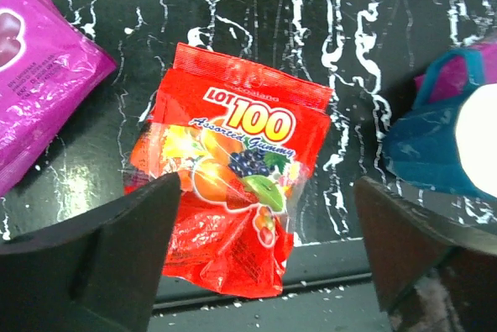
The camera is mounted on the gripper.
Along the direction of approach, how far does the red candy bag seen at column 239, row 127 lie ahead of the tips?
0.078 metres.
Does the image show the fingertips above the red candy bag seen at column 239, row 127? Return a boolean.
False.
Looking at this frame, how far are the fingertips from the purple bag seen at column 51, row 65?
0.166 metres.
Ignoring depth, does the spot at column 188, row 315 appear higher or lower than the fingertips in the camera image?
Lower.
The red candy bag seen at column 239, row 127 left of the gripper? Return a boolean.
True
